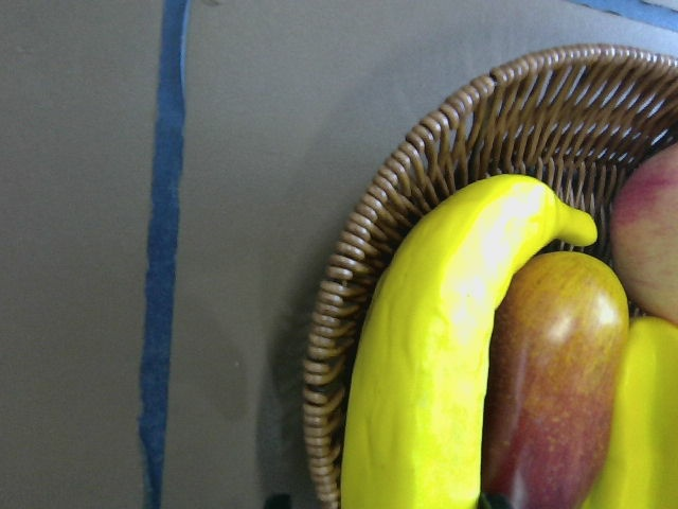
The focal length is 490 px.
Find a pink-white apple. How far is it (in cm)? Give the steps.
Position in the image: (643, 223)
Endpoints: (644, 162), (644, 310)
Size in the image = 310 - 162 = 148 px
Actual size ≈ 6.0 cm
Depth = focal length × actual size / size in the image = 490 × 6.0 / 148 = 19.9 cm
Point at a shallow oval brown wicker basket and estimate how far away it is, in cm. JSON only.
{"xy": [570, 116], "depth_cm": 18.9}
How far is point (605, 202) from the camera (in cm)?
21.8
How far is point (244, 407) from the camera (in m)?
0.186
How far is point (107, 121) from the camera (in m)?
0.164
